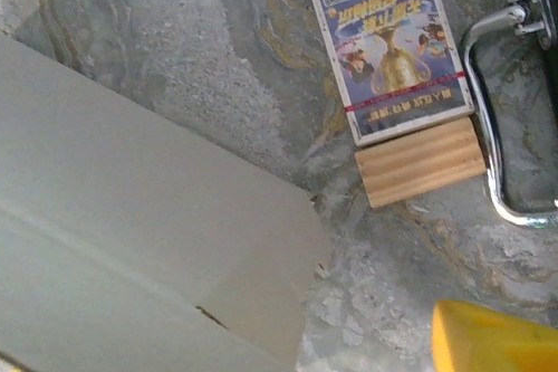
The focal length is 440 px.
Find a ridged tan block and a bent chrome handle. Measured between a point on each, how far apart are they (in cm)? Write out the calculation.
Ridged tan block: at (421, 162), depth: about 21.5 cm
Bent chrome handle: at (528, 15), depth: about 19.4 cm
Difference in the image plane: about 8.0 cm
Depth difference = 21.5 - 19.4 = 2.1 cm
Total distance = sqrt(difference in the image plane^2 + depth difference^2) = sqrt(8.0^2 + 2.1^2) = 8.3 cm
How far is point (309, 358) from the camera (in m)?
0.237
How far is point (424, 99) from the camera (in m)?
0.210
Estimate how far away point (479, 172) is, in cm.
21.3
